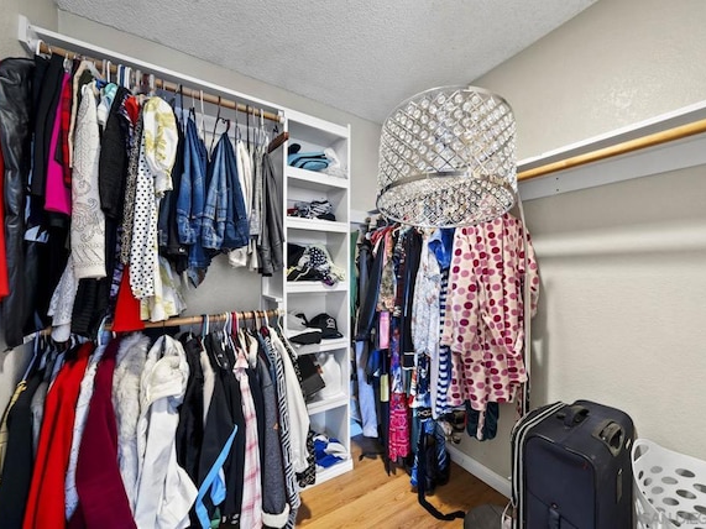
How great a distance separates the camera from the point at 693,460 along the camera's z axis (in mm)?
908

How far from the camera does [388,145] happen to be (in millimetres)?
664

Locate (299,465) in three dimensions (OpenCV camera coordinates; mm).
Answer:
(-233, 900, 1313)

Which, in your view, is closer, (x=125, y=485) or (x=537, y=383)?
(x=125, y=485)

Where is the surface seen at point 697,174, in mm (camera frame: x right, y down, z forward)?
(1165, -302, 929)

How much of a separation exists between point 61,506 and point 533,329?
1.90 metres

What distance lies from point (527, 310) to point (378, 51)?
148 centimetres

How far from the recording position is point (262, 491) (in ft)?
3.97

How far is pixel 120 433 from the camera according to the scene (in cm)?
104

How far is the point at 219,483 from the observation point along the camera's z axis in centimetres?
110

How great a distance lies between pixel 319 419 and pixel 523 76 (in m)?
2.38

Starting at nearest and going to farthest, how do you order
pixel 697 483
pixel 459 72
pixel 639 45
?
pixel 697 483 < pixel 639 45 < pixel 459 72

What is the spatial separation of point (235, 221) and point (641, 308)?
167cm

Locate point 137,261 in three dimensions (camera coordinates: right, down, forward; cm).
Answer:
(-76, -1, 106)

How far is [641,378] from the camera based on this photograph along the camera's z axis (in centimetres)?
106

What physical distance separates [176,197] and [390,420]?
1571 millimetres

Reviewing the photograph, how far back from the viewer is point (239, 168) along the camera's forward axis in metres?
1.39

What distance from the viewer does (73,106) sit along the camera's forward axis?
103 cm

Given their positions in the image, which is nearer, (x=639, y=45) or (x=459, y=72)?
(x=639, y=45)

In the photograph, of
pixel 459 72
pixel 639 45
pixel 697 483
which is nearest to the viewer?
pixel 697 483

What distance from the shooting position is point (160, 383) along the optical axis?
105 centimetres

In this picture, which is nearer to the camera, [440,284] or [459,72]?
[440,284]

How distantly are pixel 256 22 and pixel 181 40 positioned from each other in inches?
17.2
